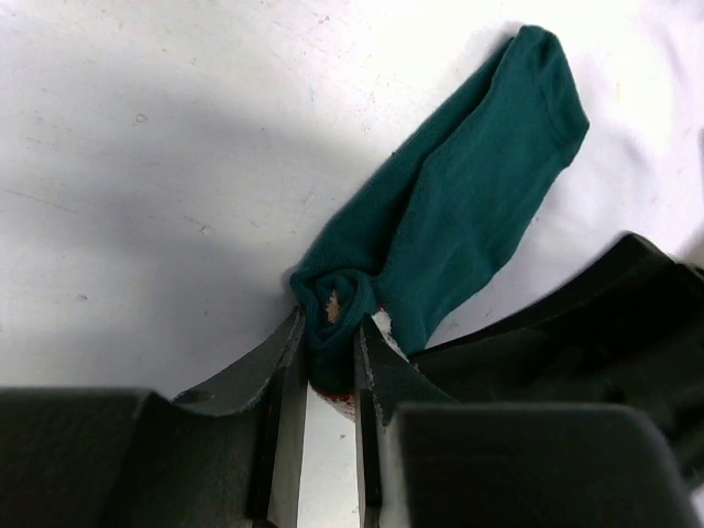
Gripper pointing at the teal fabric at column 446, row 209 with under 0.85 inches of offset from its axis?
No.

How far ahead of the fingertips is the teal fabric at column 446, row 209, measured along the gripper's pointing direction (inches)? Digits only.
2.0

